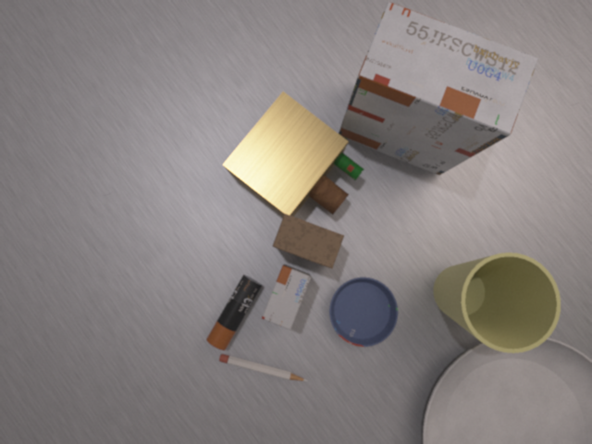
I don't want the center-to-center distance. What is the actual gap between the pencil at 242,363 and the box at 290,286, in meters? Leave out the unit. 0.047
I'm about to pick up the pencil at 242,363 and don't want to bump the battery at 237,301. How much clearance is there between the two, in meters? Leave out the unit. 0.006
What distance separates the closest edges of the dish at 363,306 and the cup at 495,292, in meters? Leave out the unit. 0.038
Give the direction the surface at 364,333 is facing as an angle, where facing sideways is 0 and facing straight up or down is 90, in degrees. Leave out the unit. 88
